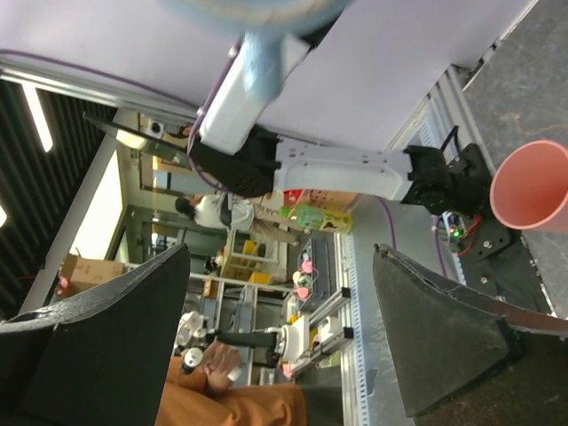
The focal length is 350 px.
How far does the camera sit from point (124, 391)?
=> Approx. 8.6 centimeters
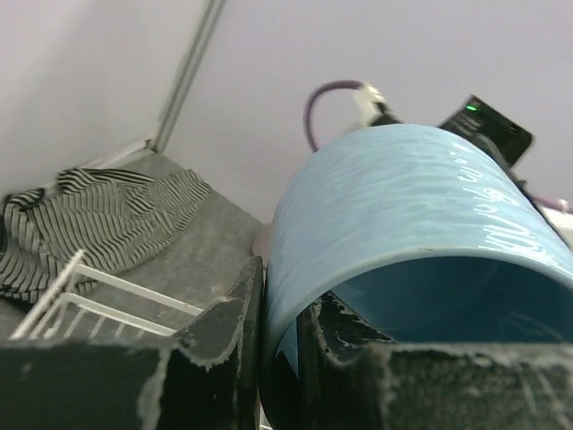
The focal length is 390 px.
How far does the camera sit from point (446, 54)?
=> Approx. 75.0 centimeters
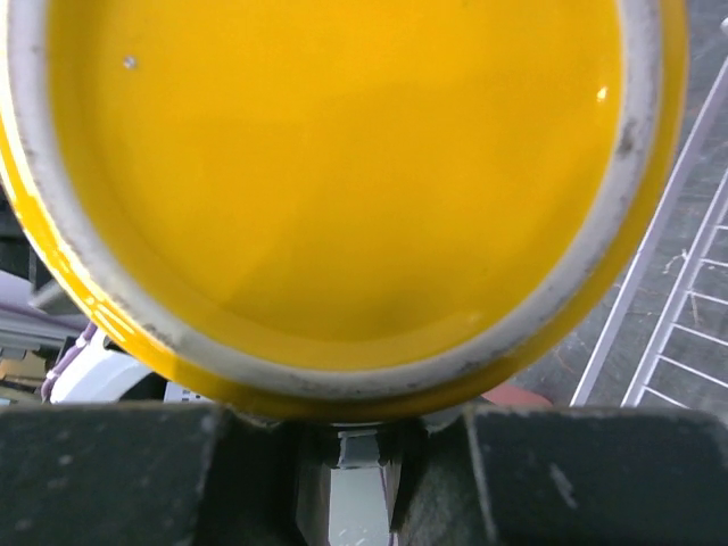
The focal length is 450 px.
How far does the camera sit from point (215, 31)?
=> Approx. 6.2 centimeters
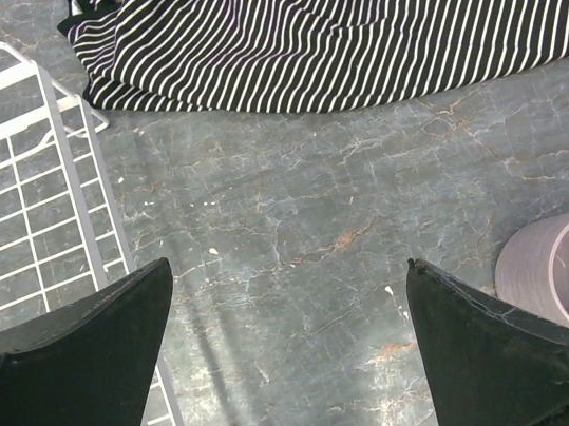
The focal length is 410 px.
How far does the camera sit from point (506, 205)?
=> Approx. 34.6 centimeters
